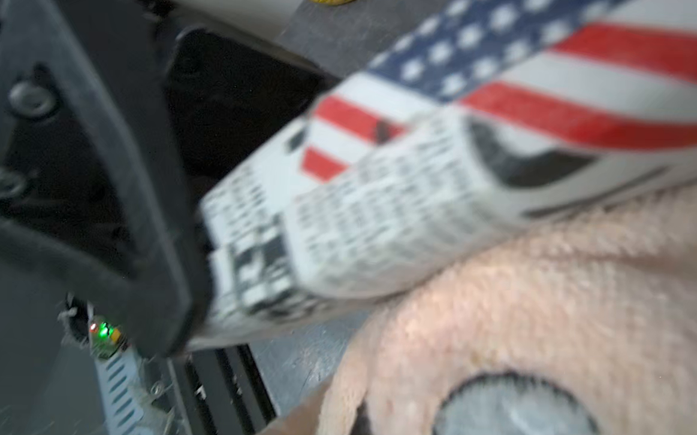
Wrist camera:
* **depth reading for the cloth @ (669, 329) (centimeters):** 4.8
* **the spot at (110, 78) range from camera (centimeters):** 9.0
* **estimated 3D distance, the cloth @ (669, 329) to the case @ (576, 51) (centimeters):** 3.7
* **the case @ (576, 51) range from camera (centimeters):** 3.6
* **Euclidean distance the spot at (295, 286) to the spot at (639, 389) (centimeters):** 4.9
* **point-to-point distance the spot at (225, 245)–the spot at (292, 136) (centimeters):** 2.4
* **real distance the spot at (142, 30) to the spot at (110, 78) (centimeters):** 2.0
